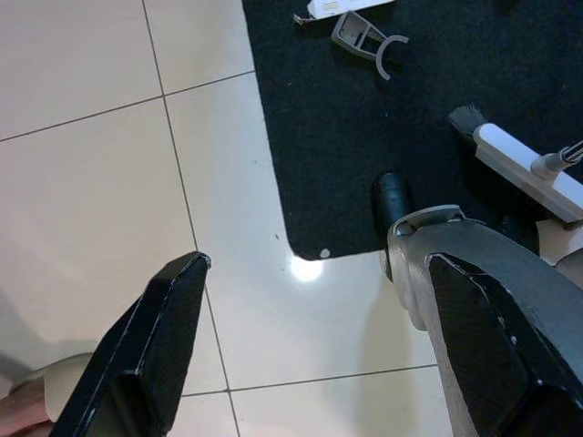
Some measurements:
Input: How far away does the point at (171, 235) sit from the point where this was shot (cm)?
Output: The camera is 70.9 centimeters from the point at (171, 235).
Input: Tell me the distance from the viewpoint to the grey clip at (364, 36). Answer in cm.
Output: The grey clip at (364, 36) sits about 60.1 centimeters away.
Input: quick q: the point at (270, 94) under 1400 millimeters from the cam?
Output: yes
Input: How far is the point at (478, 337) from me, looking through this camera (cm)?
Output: 8.4 centimeters or so.
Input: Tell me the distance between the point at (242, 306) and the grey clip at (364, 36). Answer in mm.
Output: Around 521 millimeters.
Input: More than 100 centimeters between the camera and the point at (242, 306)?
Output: no
